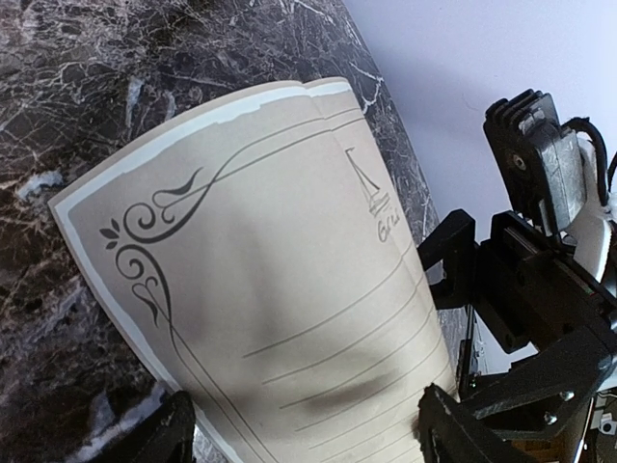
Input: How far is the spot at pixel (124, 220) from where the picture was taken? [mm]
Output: 75 millimetres, roughly.
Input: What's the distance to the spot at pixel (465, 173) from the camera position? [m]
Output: The depth is 0.474 metres.
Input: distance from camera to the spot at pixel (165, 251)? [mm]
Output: The depth is 78 millimetres.
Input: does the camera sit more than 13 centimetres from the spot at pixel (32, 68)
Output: no
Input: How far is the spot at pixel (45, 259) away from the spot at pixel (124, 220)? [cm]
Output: Looks like 2.8 centimetres.
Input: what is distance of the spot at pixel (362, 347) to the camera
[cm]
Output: The depth is 9.4 centimetres.
